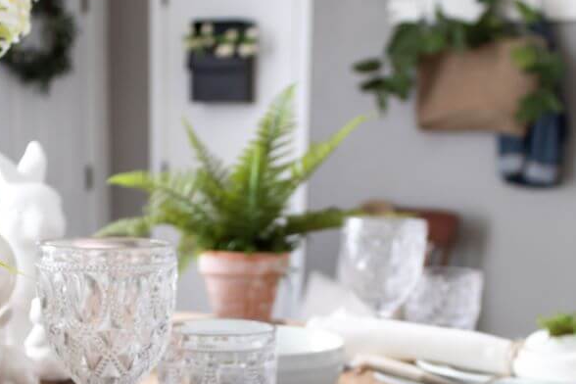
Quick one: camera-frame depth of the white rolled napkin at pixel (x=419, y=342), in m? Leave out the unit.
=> 1.310
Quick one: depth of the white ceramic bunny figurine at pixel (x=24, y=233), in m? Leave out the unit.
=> 1.281
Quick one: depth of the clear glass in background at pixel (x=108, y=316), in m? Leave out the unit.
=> 1.042
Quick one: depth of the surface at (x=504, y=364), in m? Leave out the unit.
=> 1.275
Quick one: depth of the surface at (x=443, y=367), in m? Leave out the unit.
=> 1.304
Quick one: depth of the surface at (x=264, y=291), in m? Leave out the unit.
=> 1.586
